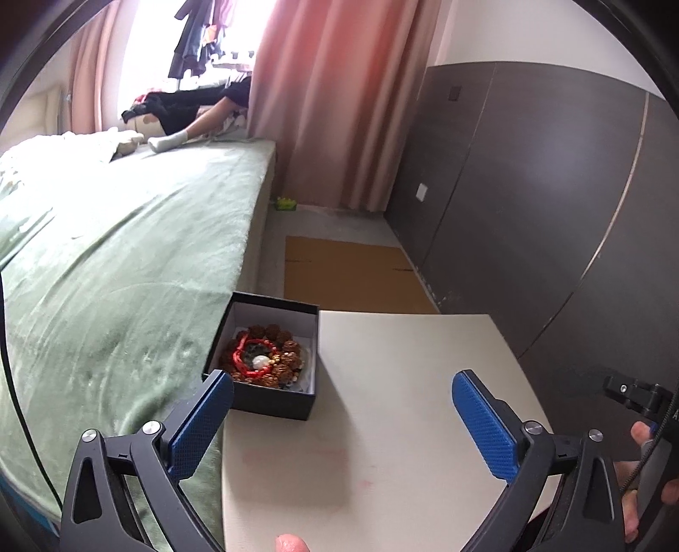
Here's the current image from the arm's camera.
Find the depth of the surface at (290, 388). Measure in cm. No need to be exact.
25cm
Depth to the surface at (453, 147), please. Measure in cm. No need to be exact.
102cm
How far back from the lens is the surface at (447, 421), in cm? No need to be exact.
27cm
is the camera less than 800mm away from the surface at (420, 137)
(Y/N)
N
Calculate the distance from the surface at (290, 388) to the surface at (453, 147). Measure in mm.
1247mm
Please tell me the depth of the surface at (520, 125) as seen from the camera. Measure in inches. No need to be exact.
24in
